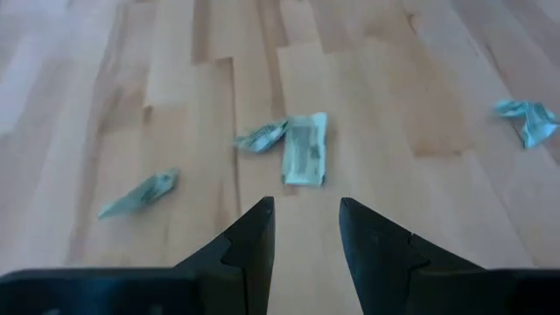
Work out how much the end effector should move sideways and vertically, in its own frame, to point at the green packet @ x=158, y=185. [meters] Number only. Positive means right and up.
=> -0.103, -0.034
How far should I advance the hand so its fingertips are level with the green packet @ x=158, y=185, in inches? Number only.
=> 3.7
